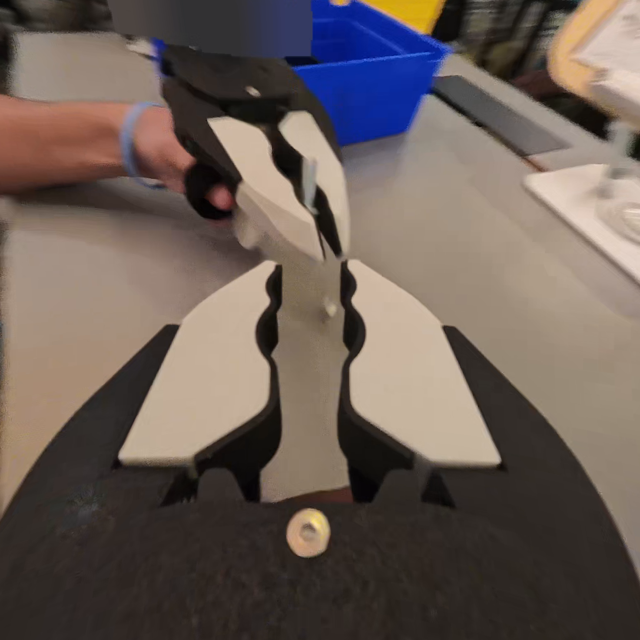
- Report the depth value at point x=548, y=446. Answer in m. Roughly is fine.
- 0.07 m
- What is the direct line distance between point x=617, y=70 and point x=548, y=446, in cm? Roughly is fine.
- 40 cm
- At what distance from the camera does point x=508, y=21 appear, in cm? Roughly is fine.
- 261 cm
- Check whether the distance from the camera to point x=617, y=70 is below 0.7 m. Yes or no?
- Yes
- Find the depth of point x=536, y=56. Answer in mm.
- 2897 mm
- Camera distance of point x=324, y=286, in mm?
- 299 mm
